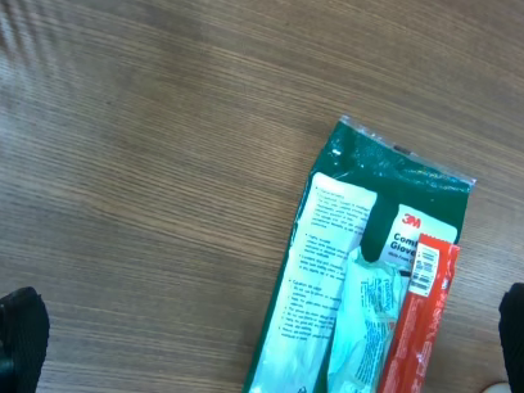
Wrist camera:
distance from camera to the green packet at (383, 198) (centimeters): 31.6
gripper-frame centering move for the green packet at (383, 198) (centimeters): right 7.5, then down 9.1
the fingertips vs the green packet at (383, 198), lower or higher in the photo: lower
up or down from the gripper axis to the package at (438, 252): down
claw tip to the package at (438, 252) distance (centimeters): 26.0
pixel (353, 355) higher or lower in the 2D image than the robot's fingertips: lower
